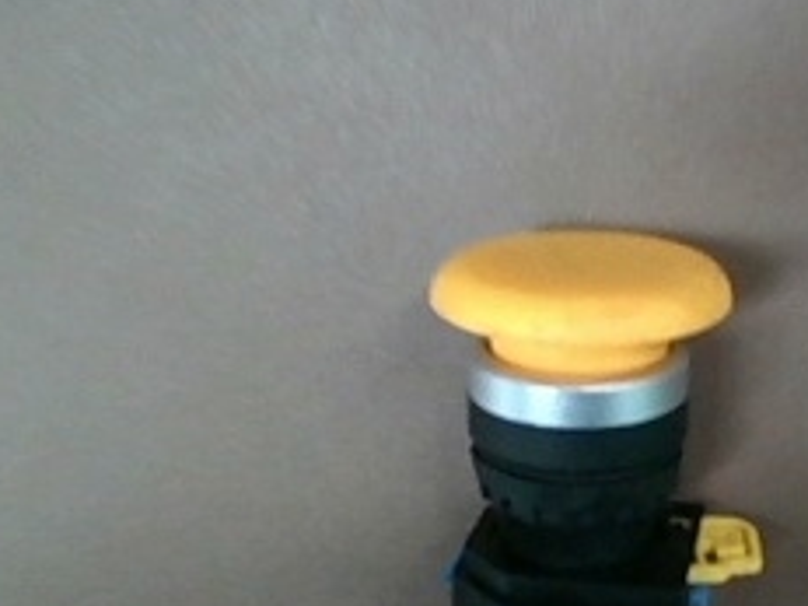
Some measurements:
What is the length of the yellow button at (564, 303) at its widest or tallest, whichever is longer, in mm?
39 millimeters
